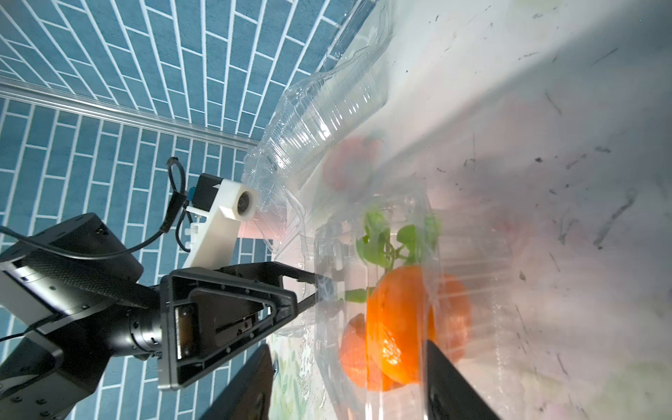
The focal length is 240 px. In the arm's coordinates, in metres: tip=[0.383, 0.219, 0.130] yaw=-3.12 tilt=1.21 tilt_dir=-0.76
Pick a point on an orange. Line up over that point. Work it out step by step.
Orange: pixel (397, 327)
Going straight down, the gripper lands at: (505, 329)
Error right in the picture: about -0.011 m
Error up in the picture: about 0.004 m
Picture right, in the arm's axes = (cos(yaw), sin(yaw)) = (cos(-3.12), sin(-3.12)) = (-1.000, -0.022)
Picture up, in the arm's axes = (-sin(yaw), cos(yaw)) = (0.022, -1.000)
Move = error right * picture right + error up * picture up = -0.011 * (-1.000, -0.022) + 0.004 * (0.022, -1.000) = (0.011, -0.004) m
Goal = tip + move = (0.383, 0.219) + (0.011, -0.004) = (0.394, 0.215) m
Distance to move = sqrt(0.011^2 + (-0.004)^2) = 0.012 m
Already lined up (within 0.02 m)? 0.012 < 0.02, so yes
